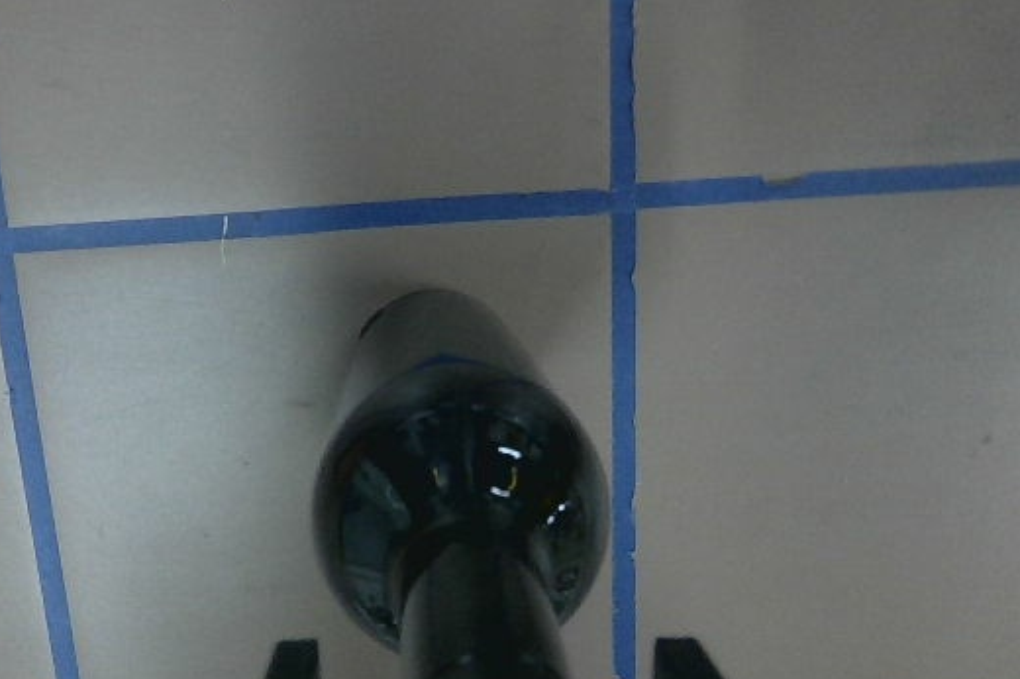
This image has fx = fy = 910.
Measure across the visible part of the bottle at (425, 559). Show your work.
Actual span ~ 6.6 cm
Opposite edges: (322, 559), (601, 559)
Span in the image = 601 - 322 = 279 px
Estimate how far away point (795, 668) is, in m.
0.401
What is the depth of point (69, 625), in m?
0.386
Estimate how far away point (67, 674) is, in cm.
39.1
